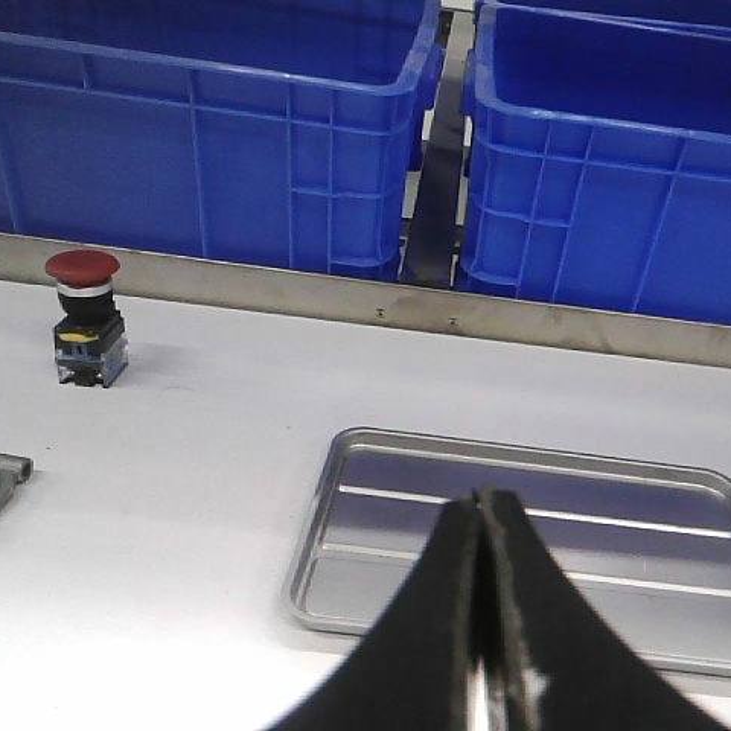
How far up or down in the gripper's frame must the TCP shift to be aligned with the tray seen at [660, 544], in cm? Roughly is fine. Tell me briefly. Go 16 cm down.
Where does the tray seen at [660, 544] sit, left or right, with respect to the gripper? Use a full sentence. Relative to the end effector, the tray seen at [660, 544] falls on the right.
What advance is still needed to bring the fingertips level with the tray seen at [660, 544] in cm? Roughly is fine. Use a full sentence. To be level with the tray seen at [660, 544], the gripper must still advance 24 cm.
